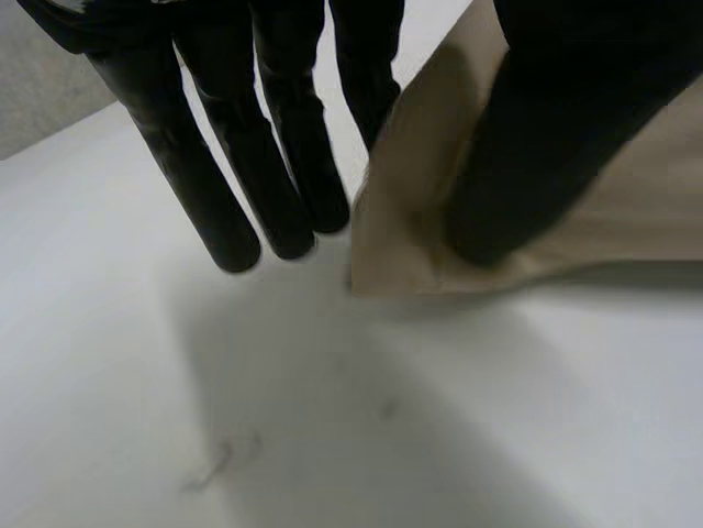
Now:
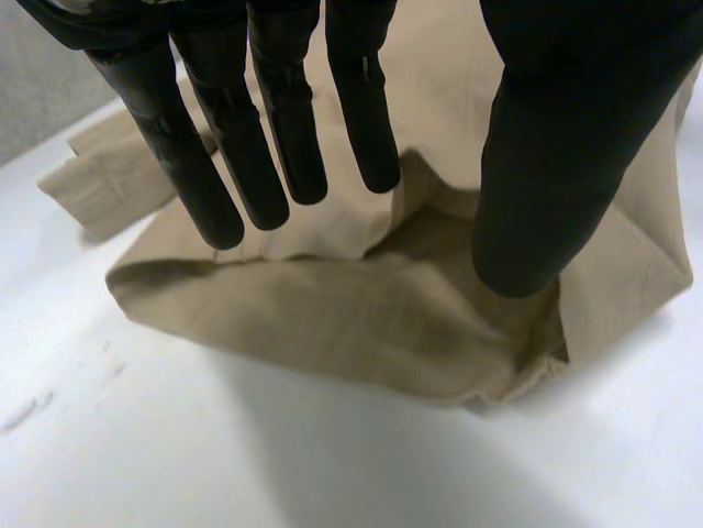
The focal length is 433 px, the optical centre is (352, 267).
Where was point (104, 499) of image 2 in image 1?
out of view
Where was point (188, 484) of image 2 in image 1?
out of view
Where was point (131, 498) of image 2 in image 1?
out of view
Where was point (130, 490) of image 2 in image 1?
out of view
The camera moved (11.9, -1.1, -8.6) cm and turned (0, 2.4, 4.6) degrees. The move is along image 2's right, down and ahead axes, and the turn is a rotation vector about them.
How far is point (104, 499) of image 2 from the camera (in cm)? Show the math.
In image 1: out of view, so can't triangulate
Depth by eye ≈ 15.7 cm
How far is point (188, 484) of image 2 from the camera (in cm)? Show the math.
In image 1: out of view, so can't triangulate
Depth by eye ≈ 14.9 cm
